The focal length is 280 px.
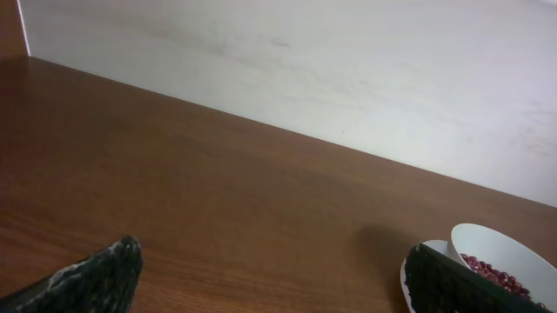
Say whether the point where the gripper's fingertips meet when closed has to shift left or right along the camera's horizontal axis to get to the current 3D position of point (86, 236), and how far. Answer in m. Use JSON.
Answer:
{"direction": "left", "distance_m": 0.188}

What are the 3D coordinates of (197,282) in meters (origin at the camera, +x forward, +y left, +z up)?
(0.268, 0.077, -0.119)

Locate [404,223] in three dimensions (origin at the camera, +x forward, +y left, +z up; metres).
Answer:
(0.443, -0.197, -0.105)

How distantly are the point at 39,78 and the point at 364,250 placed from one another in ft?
2.077

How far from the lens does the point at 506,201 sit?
0.624 metres

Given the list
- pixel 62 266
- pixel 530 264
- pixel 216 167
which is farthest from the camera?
pixel 216 167

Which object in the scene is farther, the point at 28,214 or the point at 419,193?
the point at 419,193

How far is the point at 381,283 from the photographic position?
327 millimetres

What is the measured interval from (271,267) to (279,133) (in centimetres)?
34.3

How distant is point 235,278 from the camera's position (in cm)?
28.2

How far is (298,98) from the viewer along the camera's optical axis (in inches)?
23.55

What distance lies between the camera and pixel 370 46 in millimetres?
540

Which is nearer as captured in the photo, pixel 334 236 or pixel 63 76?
pixel 334 236

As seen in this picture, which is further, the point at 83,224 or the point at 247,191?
the point at 247,191

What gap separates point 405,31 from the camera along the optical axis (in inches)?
20.60

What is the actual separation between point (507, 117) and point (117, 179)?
727mm

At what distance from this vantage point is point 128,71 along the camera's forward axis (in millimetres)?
598

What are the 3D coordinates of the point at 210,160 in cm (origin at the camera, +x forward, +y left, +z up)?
(44.5, 10.8, -0.5)

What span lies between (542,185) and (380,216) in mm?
499

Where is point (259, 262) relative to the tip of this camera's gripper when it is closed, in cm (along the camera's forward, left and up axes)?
(21.1, 2.0, -8.0)

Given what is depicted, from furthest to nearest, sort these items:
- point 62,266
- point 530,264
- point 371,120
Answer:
1. point 371,120
2. point 530,264
3. point 62,266

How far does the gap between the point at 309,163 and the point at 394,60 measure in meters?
0.264

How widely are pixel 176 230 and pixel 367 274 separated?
0.746 feet

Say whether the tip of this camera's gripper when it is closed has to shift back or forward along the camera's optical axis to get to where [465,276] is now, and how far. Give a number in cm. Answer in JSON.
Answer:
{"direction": "back", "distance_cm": 2.4}

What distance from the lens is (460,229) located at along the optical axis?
31.9 cm

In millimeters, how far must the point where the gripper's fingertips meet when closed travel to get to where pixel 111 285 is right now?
49

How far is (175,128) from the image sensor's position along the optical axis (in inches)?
19.71
